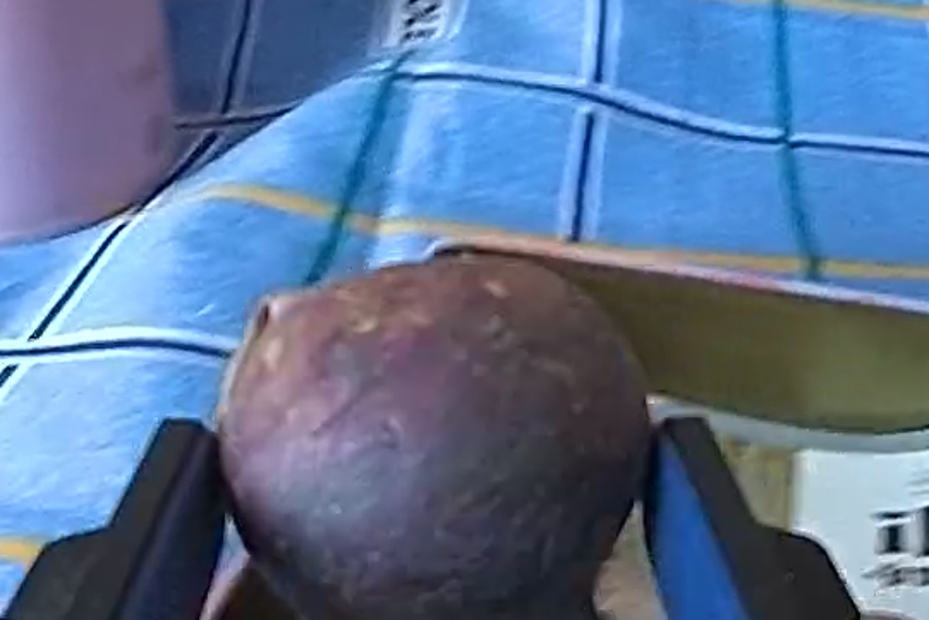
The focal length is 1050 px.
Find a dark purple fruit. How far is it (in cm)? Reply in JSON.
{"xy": [438, 431], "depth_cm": 10.0}
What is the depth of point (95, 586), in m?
0.085
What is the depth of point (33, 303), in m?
0.308
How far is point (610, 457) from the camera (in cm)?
10.6
